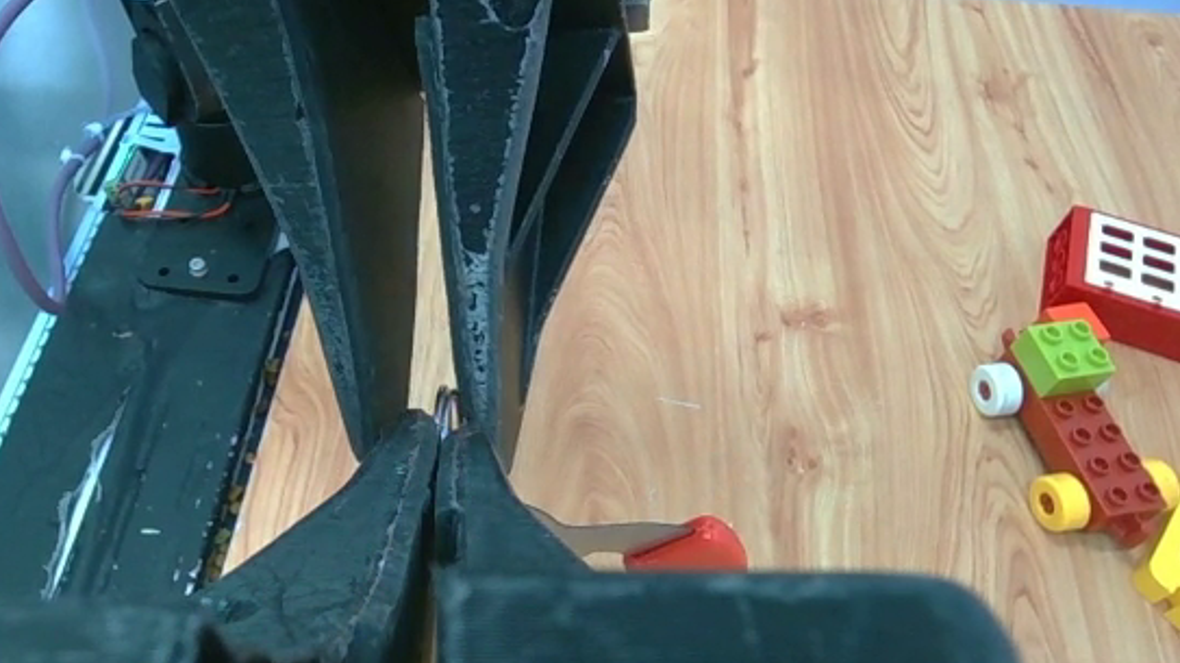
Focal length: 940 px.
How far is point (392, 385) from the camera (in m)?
0.162
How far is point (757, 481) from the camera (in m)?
0.468
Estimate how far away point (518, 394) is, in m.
0.162
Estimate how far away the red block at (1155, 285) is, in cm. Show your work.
True size ~ 6.8 cm
Edges: (1138, 347), (1171, 235)
Size in pixels = sqrt((1171 - 1138)**2 + (347 - 235)**2) = 117 px
Depth = focal length * true size / size in pixels = 940 * 6.8 / 117 = 54.6 cm
